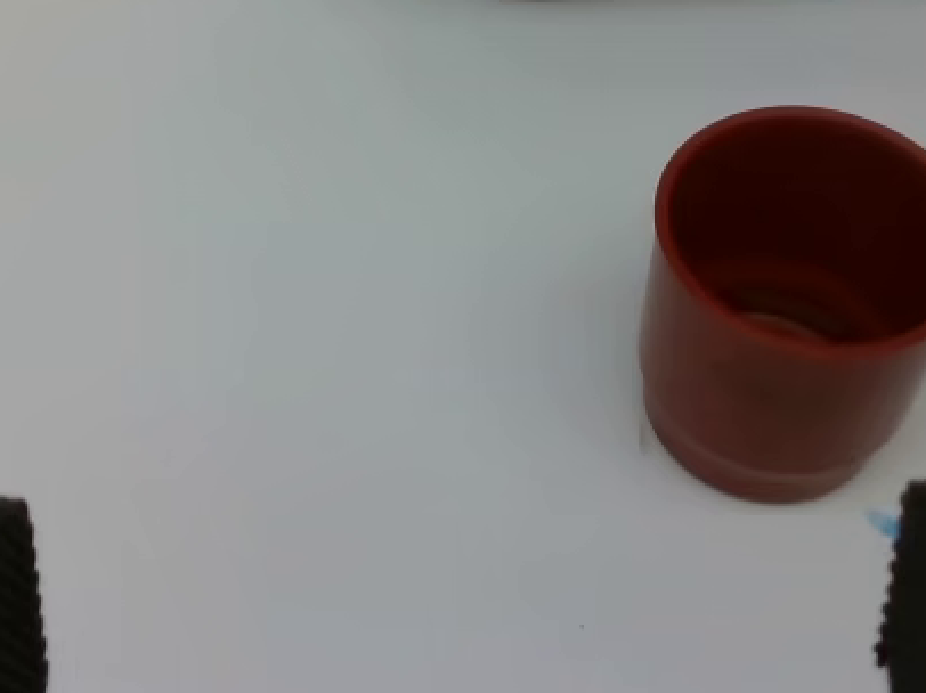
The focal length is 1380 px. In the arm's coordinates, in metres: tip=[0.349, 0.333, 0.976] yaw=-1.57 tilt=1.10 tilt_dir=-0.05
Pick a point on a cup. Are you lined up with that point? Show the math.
Cup: pixel (813, 297)
Where the gripper would land, going straight down: below the image
Gap right in the image ≈ 0.143 m
Gap up in the image ≈ 0.201 m
Image right, in the arm's axes = (cos(yaw), sin(yaw)) = (cos(-1.57), sin(-1.57)) = (0.001, -1.000)
Image up, in the arm's axes = (-sin(yaw), cos(yaw)) = (1.000, 0.001)
Move = gap right * image right + gap up * image up = 0.143 * (0.001, -1.000) + 0.201 * (1.000, 0.001) = (0.201, -0.143) m
Goal = tip + move = (0.349, 0.333) + (0.201, -0.143) = (0.550, 0.190) m
Distance to move = sqrt(0.201^2 + (-0.143)^2) = 0.247 m
Lined up (within 0.02 m)? 0.247 >= 0.02, so no
